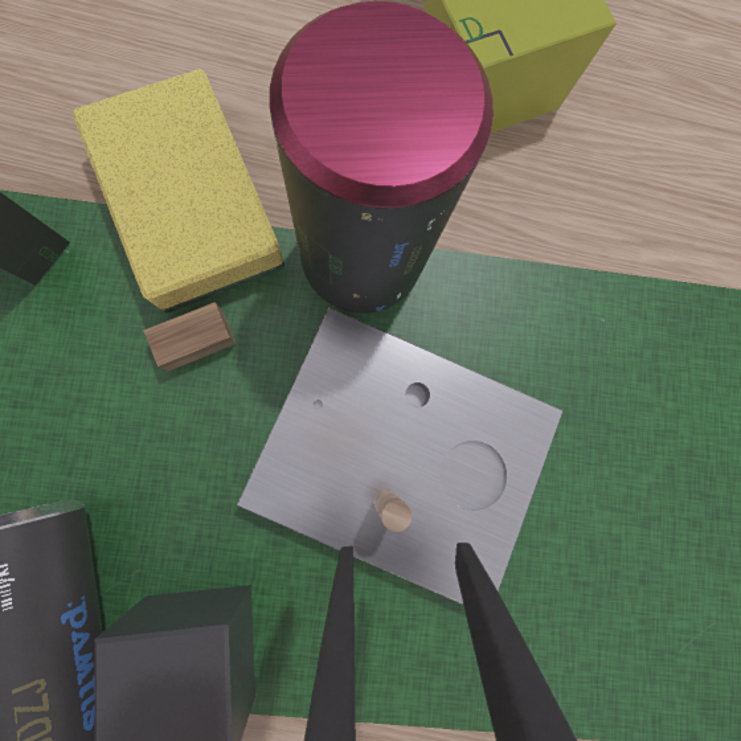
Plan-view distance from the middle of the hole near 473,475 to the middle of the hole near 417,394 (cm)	4.8 cm
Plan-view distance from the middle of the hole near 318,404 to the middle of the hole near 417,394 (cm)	4.9 cm
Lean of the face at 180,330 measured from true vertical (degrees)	90°
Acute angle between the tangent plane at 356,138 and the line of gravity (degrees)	90°
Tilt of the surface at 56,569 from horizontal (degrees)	60°
